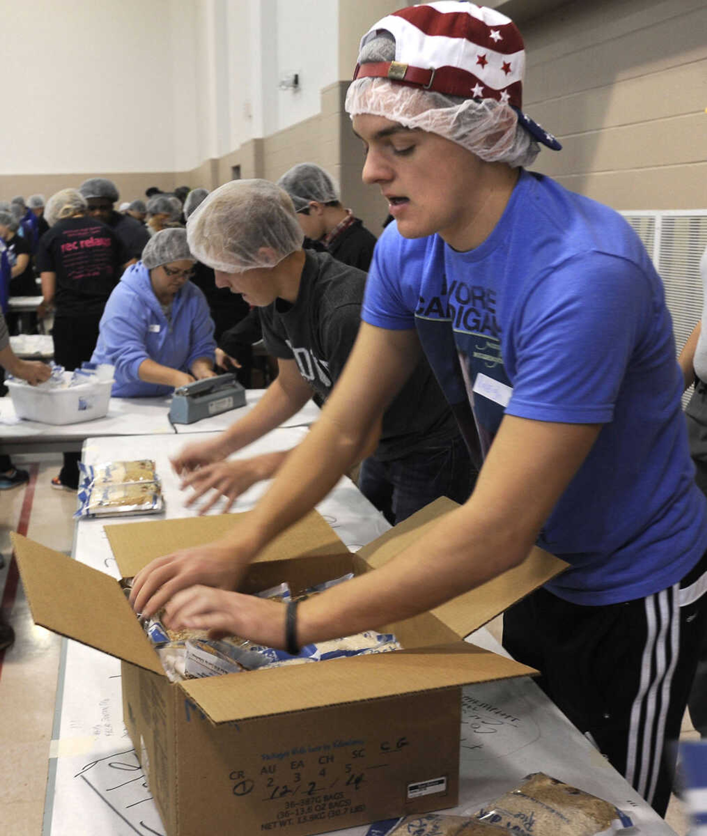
**Question:** Not the length, the width: how wide is the person in gray t-shirt seen at <314, 360>, in m?
**Answer:** 0.48 m

**Question:** Of the sealed rice bag seen at <264, 653> and the person in gray t-shirt seen at <314, 360>, which sits deeper in the scene?
**Answer:** the person in gray t-shirt

**Question:** I'd like the real length of the open box flap seen at <345, 680>, please. I need it in m.
**Answer:** 0.42 m

**Question:** check: width of the black wristband seen at <291, 629> < 0.033 m?
**Answer:** yes

**Question:** the depth at the open box flap seen at <345, 680>, in m?
**Answer:** 1.55 m

